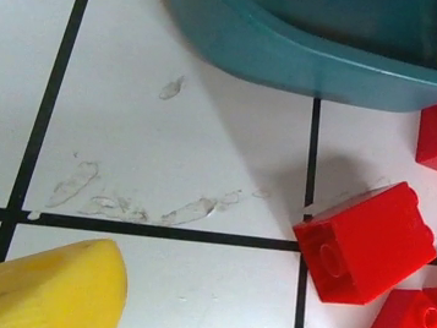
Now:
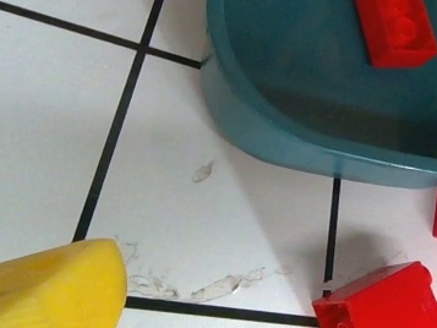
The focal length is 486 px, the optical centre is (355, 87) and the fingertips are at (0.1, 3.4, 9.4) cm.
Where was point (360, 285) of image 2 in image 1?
[344, 206]
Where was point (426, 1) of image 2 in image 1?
out of view
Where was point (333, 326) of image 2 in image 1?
[316, 248]
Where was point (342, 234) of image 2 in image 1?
[322, 158]
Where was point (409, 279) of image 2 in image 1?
[395, 199]
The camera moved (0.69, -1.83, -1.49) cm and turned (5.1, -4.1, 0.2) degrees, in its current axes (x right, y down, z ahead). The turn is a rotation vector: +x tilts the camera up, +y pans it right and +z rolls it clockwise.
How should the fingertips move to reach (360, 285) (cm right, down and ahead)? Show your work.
In image 1: (344, 206)
Lens distortion: small
Without the rotation = (344, 206) rotated by (-5.1, 4.1, -0.2) degrees = (379, 253)
Shift in y = 253 - 285 = -32 px
Pixels from centre = 253 - 87 = 166 px
Depth = (focal length * move down - pixels from centre * move ahead) / shift = (486 * (-1.83) - 166 * (-1.49)) / (-32) = (-889.38 - (-247.34)) / (-32) = -642.04 / (-32) = 20.1 cm
Right of the camera = (x - centre x) * depth / focal length = (360 - 355) * 20.1 / 486 = 0.2 cm
Down from the camera = (y - centre y) * depth / focal length = (285 - 87) * 20.1 / 486 = 8.2 cm
Offset = (right, down, depth) - fingertips = (0.2, 8.2, 20.1) - (0.1, 3.4, 9.4) = (0.1, 4.8, 10.7) cm
Would the fingertips close on that exact spot? no
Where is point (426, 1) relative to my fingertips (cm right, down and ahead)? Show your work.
In image 1: out of view, so can't triangulate
Estimated depth ~ 30.7 cm
Right of the camera = (x - centre x) * depth / focal length = (426 - 355) * 30.7 / 486 = 4.5 cm
Down from the camera = (y - centre y) * depth / focal length = (1 - 87) * 30.7 / 486 = -5.4 cm
Offset = (right, down, depth) - fingertips = (4.5, -5.4, 30.7) - (0.1, 3.4, 9.4) = (4.4, -8.8, 21.3) cm
Would the fingertips close on that exact spot? no
